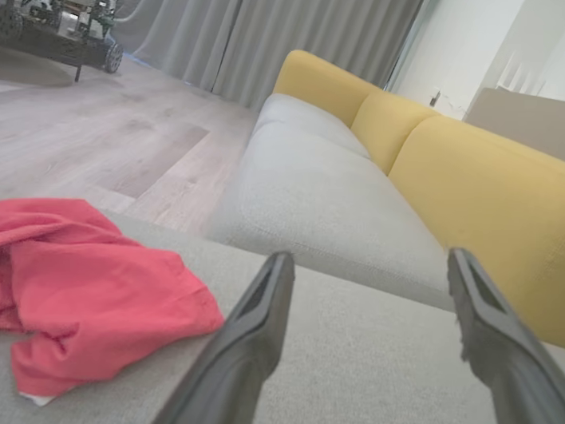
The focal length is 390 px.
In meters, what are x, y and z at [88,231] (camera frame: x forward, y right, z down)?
(0.339, -0.148, 0.015)

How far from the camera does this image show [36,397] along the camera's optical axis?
0.270 m

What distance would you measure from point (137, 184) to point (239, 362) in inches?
57.06

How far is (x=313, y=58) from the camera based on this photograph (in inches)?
103.56

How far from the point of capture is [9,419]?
260mm

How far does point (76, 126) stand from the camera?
168.4 cm

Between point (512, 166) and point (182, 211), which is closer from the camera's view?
point (512, 166)

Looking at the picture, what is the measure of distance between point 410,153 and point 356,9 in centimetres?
227.4

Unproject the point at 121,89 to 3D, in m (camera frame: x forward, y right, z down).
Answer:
(2.423, -0.901, -0.699)

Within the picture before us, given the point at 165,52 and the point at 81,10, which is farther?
the point at 165,52

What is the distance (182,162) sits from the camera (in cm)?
176.5

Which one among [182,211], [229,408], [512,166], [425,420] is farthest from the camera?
[182,211]

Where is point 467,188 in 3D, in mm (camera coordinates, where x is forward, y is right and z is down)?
(1022, 512, -66)

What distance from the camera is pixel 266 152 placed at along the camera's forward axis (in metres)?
1.117

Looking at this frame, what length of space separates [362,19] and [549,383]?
11.957ft

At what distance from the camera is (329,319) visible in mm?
443

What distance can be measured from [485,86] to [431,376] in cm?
178.8

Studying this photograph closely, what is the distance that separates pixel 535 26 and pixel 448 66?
591 mm

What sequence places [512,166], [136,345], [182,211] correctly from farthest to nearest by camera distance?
[182,211], [512,166], [136,345]

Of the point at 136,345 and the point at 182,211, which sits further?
the point at 182,211

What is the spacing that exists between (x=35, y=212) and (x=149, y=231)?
0.135 meters

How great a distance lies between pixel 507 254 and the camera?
2.557ft

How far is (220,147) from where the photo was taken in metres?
2.174
